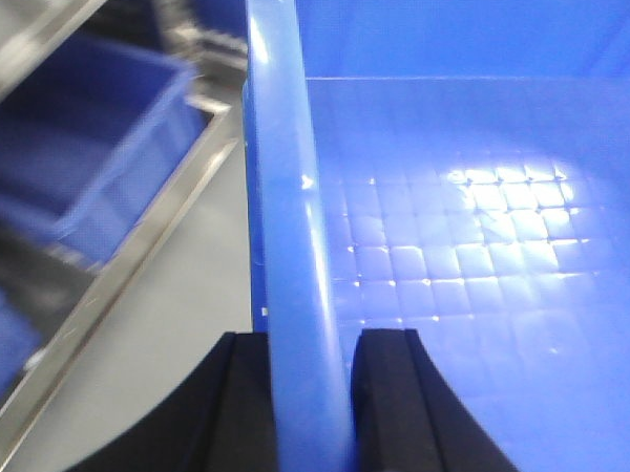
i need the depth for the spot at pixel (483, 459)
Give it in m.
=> Around 0.074 meters.
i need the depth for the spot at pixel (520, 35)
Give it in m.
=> Around 0.343 meters.
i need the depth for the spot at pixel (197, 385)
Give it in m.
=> Around 0.089 meters.
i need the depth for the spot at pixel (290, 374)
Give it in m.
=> Around 0.091 meters.
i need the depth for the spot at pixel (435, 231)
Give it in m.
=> Around 0.306 meters.
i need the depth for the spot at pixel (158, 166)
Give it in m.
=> Around 0.924 meters.
